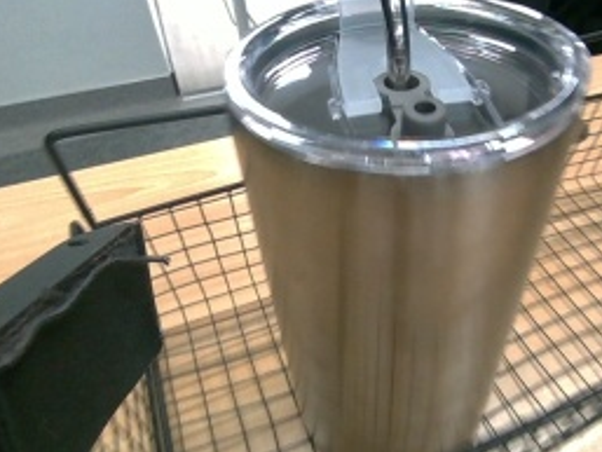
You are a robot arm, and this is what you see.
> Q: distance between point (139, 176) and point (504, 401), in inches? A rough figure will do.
around 11 inches
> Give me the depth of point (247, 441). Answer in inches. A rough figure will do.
around 9 inches
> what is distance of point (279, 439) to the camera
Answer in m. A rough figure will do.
around 0.22 meters
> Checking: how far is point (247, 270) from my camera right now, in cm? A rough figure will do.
around 30 centimeters
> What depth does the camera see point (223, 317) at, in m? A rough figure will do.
around 0.28 meters
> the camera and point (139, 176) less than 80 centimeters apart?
yep
